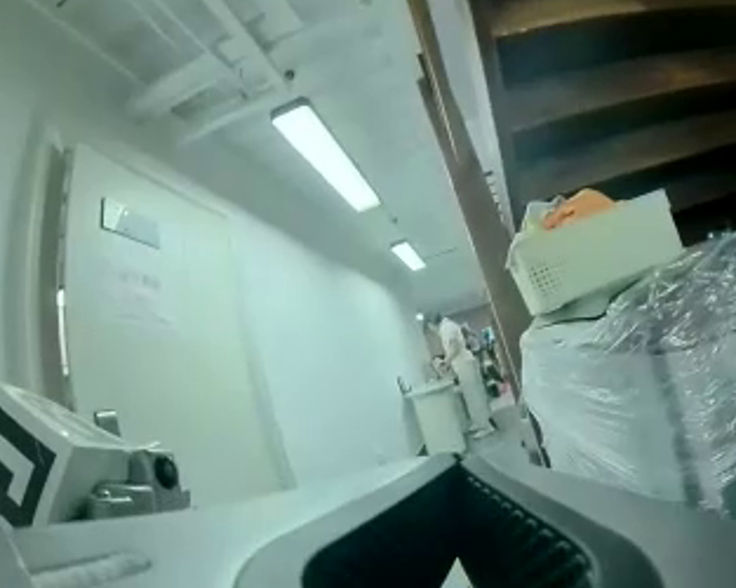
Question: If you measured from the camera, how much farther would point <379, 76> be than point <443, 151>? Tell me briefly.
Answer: About 0.31 m.

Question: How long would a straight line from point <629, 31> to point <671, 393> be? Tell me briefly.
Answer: About 0.99 m apart.

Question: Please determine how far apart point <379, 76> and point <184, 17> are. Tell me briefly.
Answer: The distance is about 1.01 m.

